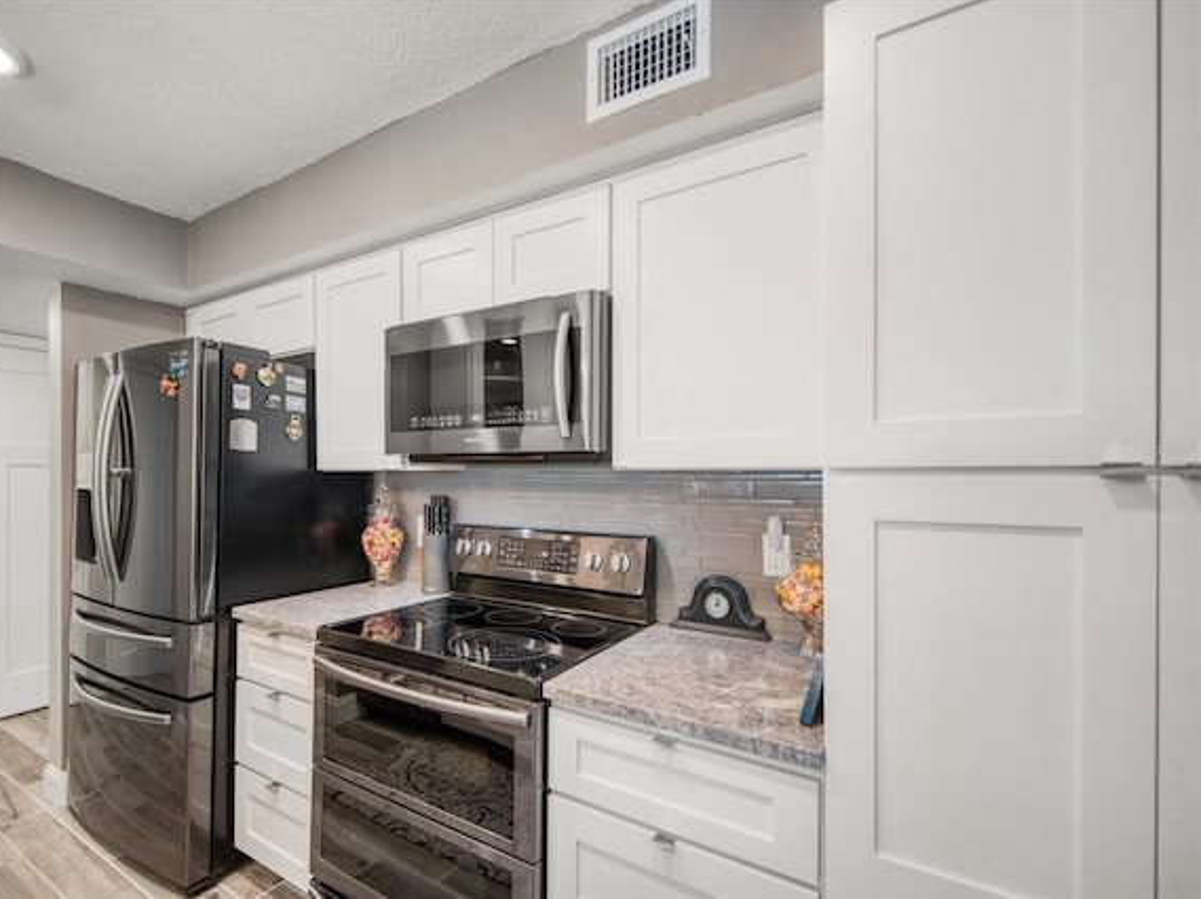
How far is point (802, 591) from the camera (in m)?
1.53
